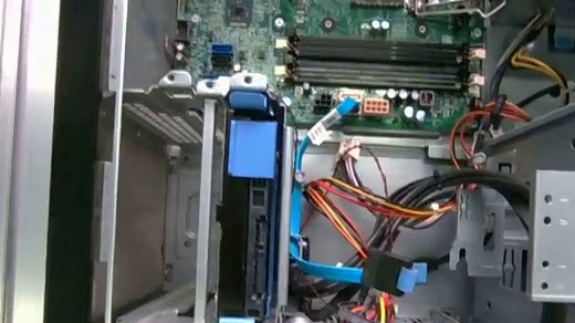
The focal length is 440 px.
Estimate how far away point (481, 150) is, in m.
0.333
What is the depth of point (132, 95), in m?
0.212
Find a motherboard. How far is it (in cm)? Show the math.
Position in the image: (322, 19)
Opposite edges: (176, 37), (483, 42)
Apparent span = sqrt((483 - 176)^2 + (42 - 37)^2) = 307 px
Physical span ≈ 24.5 cm
Depth = focal length * physical span / apparent span = 440 * 24.5 / 307 = 35.1 cm
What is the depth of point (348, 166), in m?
0.339
